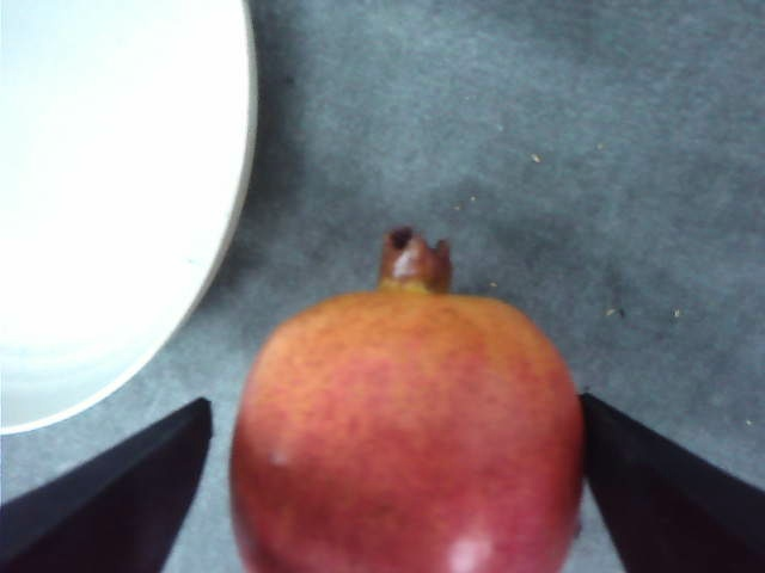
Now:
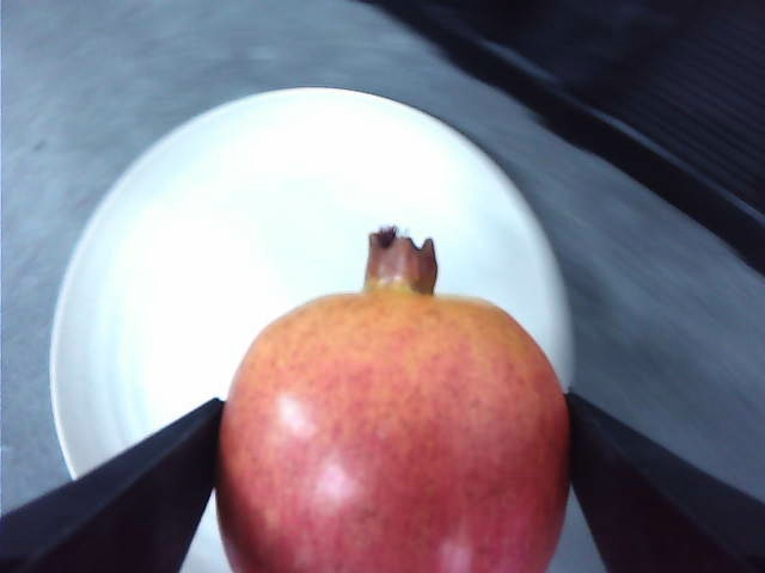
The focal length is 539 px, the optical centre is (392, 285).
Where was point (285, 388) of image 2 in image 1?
moved
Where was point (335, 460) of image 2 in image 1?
moved
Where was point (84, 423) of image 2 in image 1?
out of view
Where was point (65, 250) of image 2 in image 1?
out of view
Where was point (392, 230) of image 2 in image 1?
moved
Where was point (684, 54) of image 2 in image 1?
out of view
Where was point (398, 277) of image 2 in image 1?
moved
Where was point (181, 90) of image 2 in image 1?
out of view
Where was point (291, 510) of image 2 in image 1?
moved
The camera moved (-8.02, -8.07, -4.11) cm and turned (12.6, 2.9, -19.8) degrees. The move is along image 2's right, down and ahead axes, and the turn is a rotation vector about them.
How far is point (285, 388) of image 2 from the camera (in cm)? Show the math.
Same point in image 1: it moved, so can't triangulate
Estimated depth ≈ 9.6 cm
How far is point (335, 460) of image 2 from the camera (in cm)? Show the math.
Same point in image 1: it moved, so can't triangulate
Estimated depth ≈ 8.8 cm
